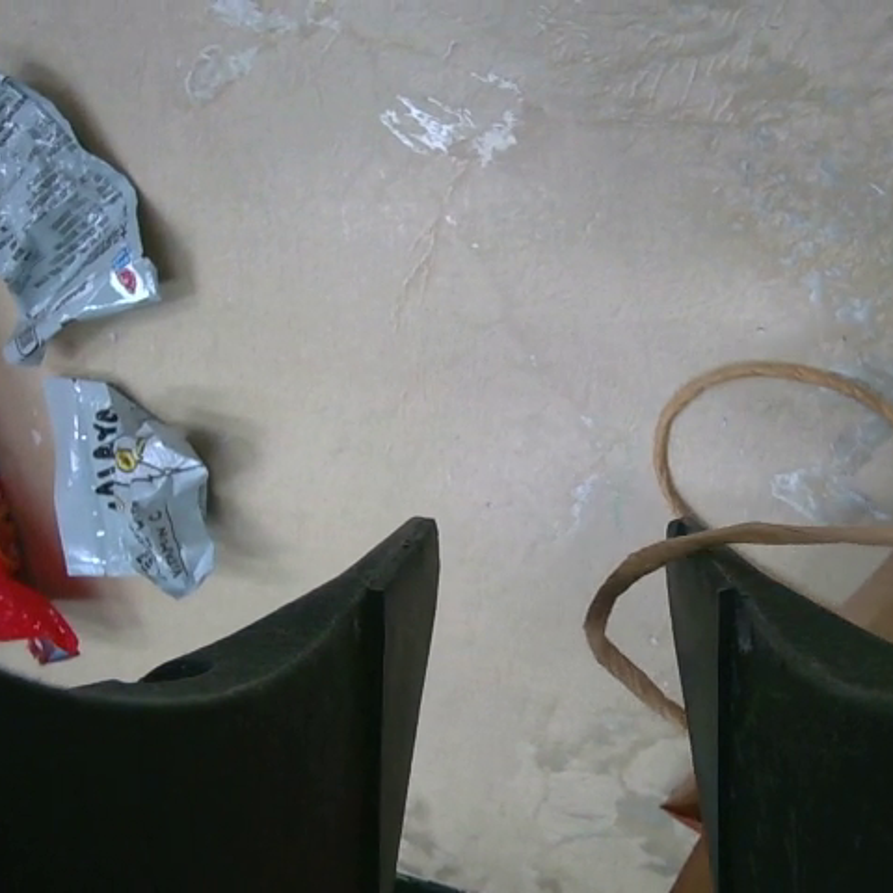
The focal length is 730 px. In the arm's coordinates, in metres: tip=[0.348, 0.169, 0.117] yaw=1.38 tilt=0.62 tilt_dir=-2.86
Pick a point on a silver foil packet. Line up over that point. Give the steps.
Silver foil packet: pixel (43, 213)
Where the gripper would land: (649, 402)
Offset right in the image ≈ -0.227 m
Offset up in the image ≈ 0.059 m
Image right, in the arm's axes = (cos(yaw), sin(yaw)) = (cos(1.38), sin(1.38)) = (0.190, 0.982)
Image up, in the arm's axes = (-sin(yaw), cos(yaw)) = (-0.982, 0.190)
Move = offset right × image right + offset up × image up = -0.227 × (0.190, 0.982) + 0.059 × (-0.982, 0.190) = (-0.101, -0.212) m
New position = tip + move = (0.348, 0.169) + (-0.101, -0.212) = (0.247, -0.043) m
Distance to move = √((-0.101)² + (-0.212)²) = 0.235 m
Lined up before the move (within 0.02 m)? 0.235 ≥ 0.02, so no
